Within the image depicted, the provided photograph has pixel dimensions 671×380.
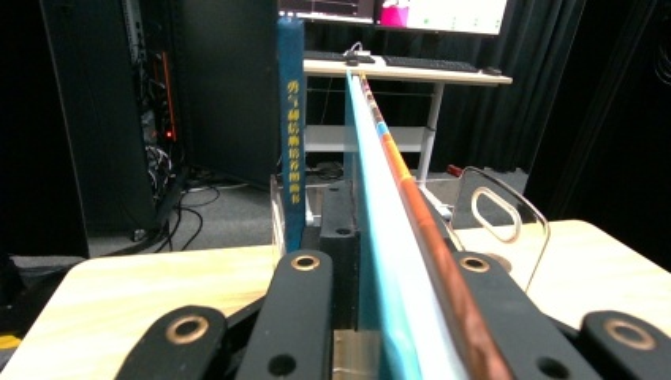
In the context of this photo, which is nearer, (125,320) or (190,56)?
(125,320)

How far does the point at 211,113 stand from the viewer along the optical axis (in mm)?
1748

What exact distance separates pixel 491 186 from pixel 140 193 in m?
1.387

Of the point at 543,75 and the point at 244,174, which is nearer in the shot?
the point at 244,174

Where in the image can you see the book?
(396, 197)

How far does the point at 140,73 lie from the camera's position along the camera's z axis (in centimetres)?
160.3

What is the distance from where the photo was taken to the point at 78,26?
1.083m

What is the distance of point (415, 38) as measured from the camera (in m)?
1.887

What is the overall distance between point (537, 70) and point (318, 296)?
2.682 metres

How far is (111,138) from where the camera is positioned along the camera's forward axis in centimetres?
126.1

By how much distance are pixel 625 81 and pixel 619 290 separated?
111.8cm

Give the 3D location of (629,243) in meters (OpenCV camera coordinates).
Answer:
(1.104, 0.196, 1.285)

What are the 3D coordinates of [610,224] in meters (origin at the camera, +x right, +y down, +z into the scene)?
(1.087, 0.131, 1.353)

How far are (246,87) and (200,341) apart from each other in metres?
1.645

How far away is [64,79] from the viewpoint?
1138mm

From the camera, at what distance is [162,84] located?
5.500 ft

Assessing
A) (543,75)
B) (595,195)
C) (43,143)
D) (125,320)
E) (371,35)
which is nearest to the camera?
(125,320)

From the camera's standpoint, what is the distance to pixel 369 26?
1.684 m
